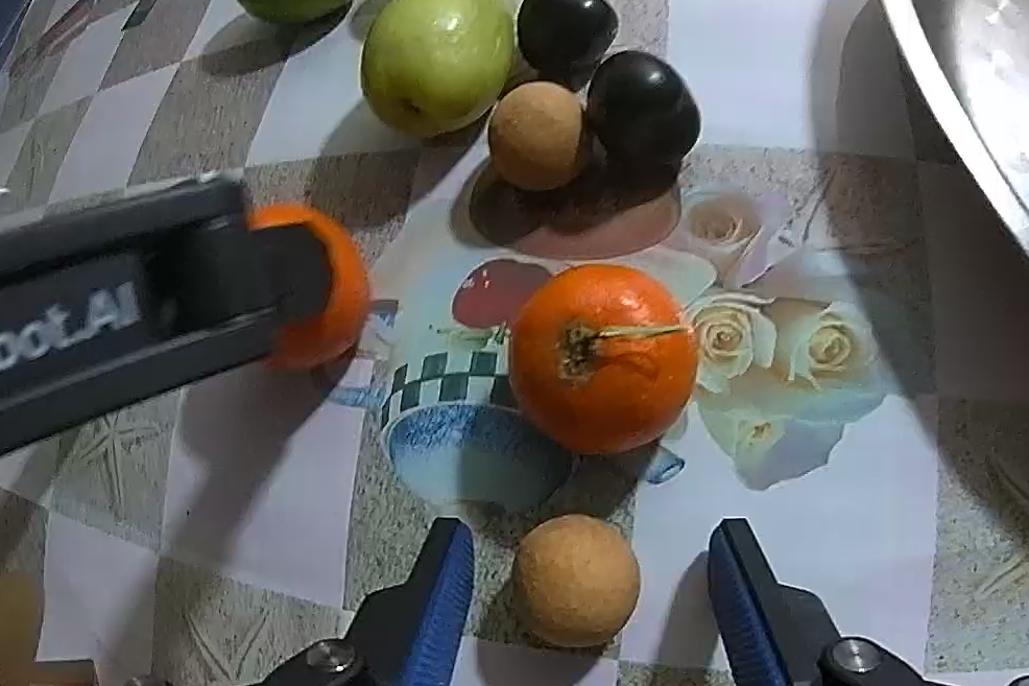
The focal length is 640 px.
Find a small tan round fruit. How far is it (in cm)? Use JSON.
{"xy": [576, 578], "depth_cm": 11.2}
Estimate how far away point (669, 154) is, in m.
0.142
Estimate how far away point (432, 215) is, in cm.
16.2
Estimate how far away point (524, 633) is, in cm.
13.1
